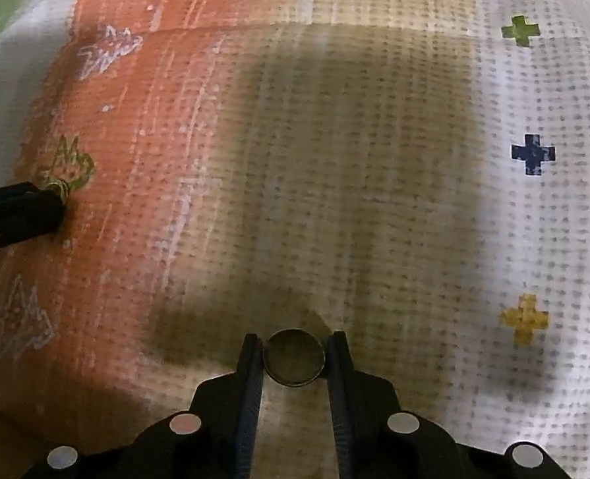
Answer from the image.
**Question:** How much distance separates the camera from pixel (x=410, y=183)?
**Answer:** About 0.128 m.

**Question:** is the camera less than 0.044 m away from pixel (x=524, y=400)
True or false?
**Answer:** False.

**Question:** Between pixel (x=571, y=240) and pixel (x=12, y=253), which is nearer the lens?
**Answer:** Pixel (x=571, y=240).

